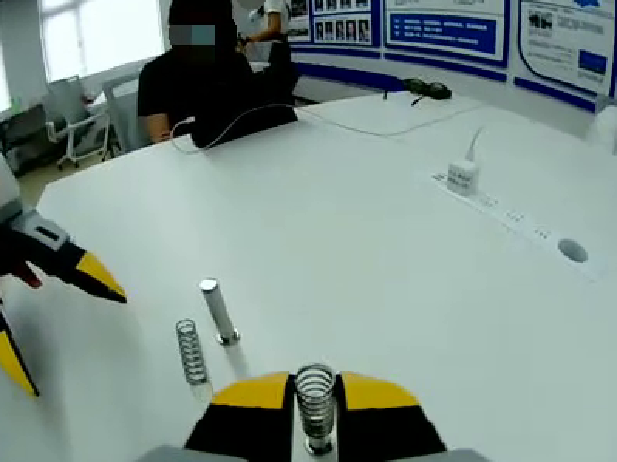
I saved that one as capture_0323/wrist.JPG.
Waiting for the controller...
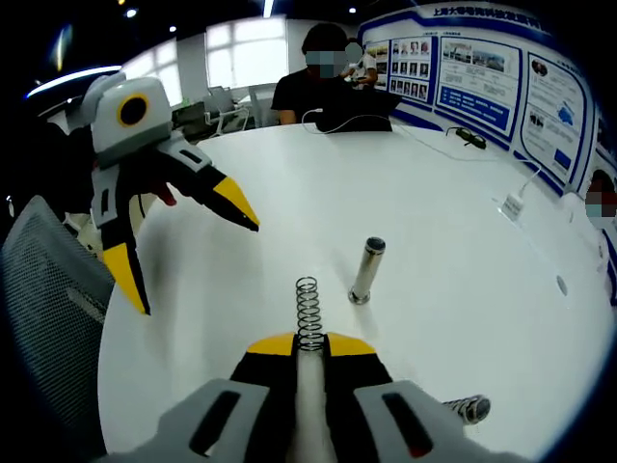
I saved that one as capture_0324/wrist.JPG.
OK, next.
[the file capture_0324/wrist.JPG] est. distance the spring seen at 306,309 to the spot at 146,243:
8 inches.
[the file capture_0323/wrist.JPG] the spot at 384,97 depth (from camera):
34 inches.
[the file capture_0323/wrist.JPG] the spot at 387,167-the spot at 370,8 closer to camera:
The spot at 387,167.
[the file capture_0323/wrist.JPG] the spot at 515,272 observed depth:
10 inches.
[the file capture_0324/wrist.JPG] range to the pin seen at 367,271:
5 inches.
